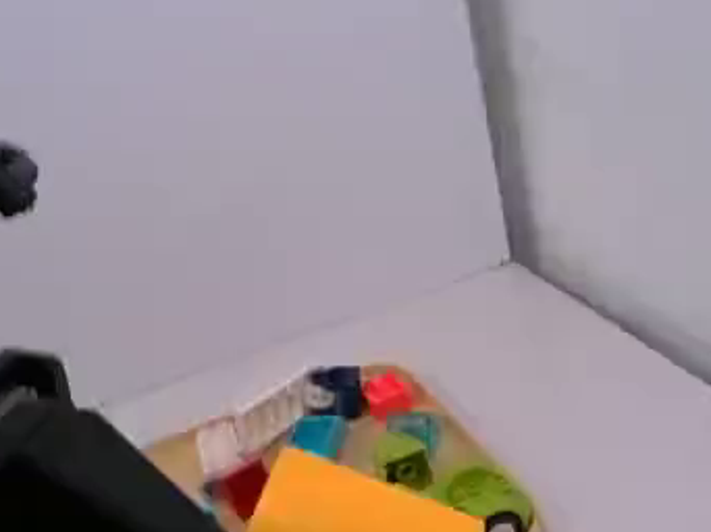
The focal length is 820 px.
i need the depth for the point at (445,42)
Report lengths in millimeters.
784 mm from the camera.
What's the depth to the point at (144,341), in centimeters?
It's about 77.6 cm away.
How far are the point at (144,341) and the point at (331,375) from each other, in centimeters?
22.2 cm or so.
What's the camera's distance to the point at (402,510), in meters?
The camera is 0.110 m from the point at (402,510).
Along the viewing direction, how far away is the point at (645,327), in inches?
Around 27.6 in.
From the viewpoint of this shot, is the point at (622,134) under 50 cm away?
no
